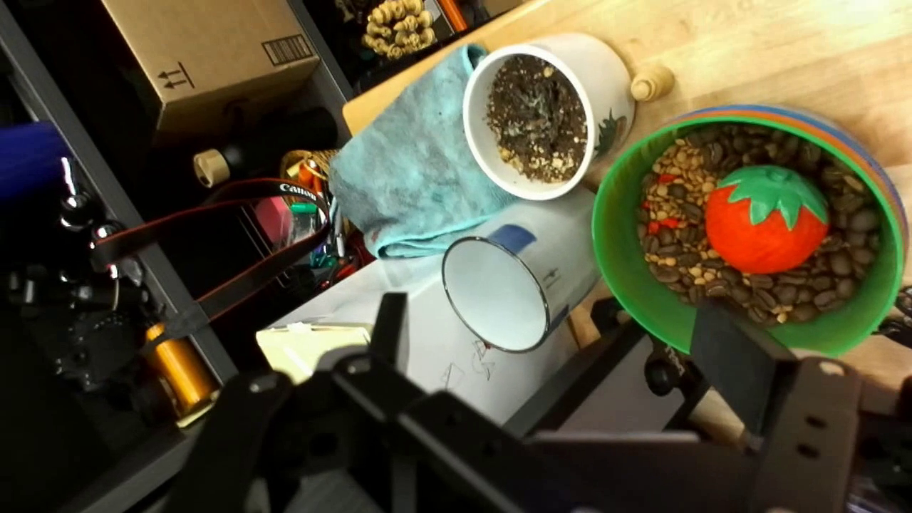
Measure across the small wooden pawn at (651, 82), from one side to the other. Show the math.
Actual span ≈ 1.8 cm
Edge pixels: (644, 66), (659, 97)
Span in the image = √((659 − 644)² + (97 − 66)²) = 34 px
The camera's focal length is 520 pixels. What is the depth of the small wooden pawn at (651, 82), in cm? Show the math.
Distance = focal length × actual span / span in the image = 520 × 1.8 / 34 = 27.5 cm
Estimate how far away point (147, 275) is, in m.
0.656
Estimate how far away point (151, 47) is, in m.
0.706
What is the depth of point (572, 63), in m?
0.248
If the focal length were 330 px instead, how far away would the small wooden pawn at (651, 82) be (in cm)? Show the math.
Distance = focal length × actual span / span in the image = 330 × 1.8 / 34 = 17.5 cm
